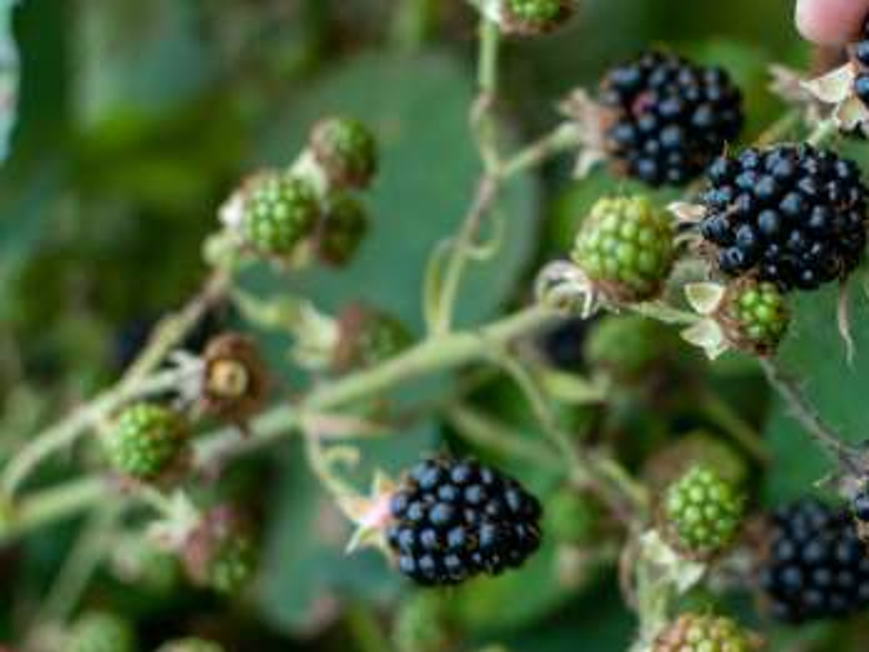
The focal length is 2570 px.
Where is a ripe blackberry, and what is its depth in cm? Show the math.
Position in the image: (785, 216)
Edge pixels: (702, 201), (865, 228)
Apparent size = sqrt((865 - 702)**2 + (228 - 201)**2) = 165 px
Real size ~ 2.2 cm
Depth = focal length * real size / apparent size = 2570 * 2.2 / 165 = 34.3 cm
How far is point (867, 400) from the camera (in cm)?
37.2
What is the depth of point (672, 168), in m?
0.377
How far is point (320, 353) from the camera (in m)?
0.418
